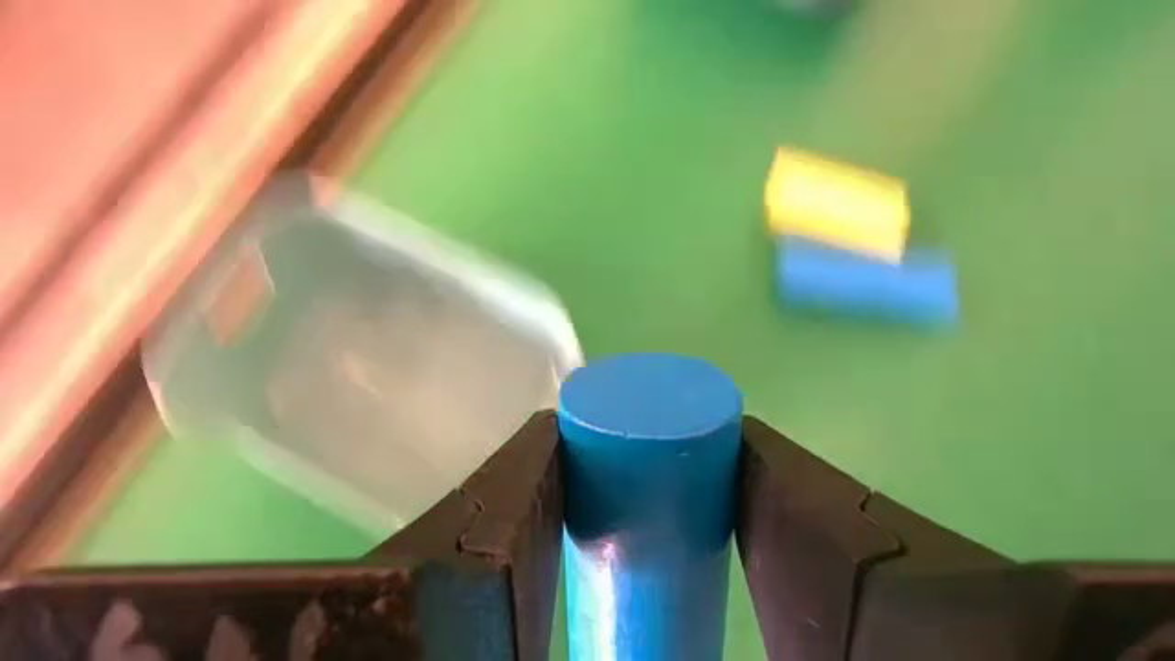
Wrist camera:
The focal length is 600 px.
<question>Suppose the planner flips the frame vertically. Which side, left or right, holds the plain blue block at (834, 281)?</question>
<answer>right</answer>
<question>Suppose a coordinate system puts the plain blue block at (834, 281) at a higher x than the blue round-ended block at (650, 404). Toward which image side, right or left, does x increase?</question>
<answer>right</answer>
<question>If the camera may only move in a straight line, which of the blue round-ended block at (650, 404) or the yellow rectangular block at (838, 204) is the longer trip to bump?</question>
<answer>the yellow rectangular block</answer>
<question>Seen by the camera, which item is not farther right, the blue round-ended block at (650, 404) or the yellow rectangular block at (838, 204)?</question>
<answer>the blue round-ended block</answer>
